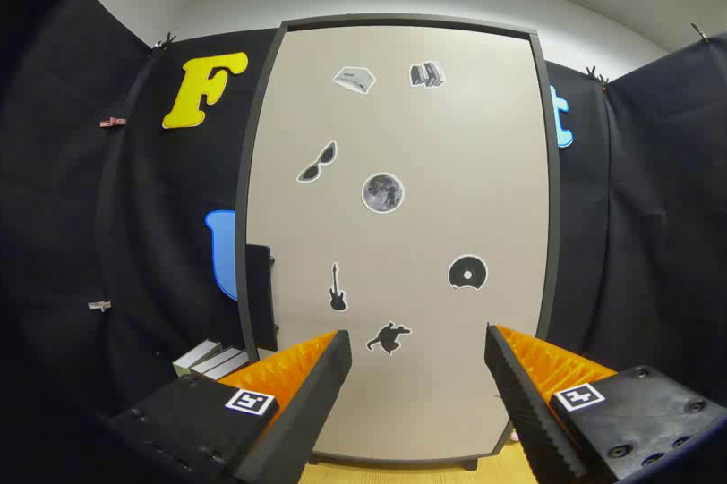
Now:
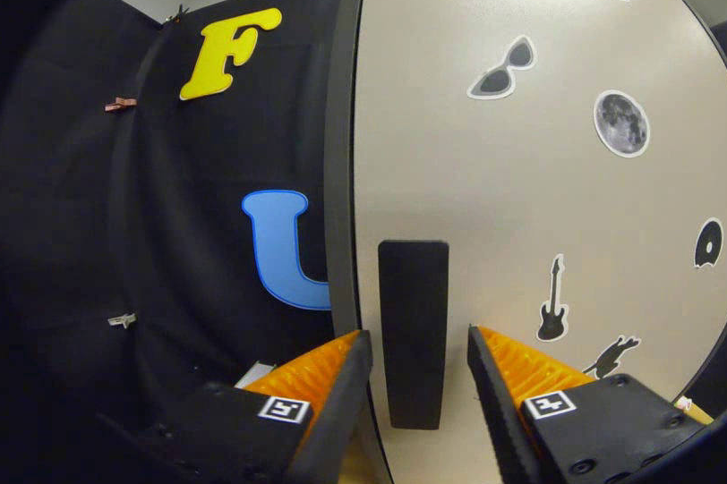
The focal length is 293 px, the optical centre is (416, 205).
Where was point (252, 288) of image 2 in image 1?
[209, 287]
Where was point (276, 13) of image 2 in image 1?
[243, 58]
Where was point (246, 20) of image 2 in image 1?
[219, 61]
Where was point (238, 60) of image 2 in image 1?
[210, 99]
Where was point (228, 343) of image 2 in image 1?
[186, 333]
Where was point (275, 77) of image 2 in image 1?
[237, 118]
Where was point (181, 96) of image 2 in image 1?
[163, 124]
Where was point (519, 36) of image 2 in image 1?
[330, 144]
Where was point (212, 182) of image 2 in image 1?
[183, 201]
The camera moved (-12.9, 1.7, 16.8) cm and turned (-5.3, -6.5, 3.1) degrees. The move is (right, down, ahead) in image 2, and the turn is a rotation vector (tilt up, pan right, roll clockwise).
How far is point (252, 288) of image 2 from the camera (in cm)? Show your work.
Match in image 1: (209, 287)
Lens distortion: too large to triangulate
Depth by eye ~ 56.0 cm
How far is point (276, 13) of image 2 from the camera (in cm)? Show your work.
Match in image 1: (243, 58)
Lens distortion: too large to triangulate
Depth by eye ~ 60.6 cm
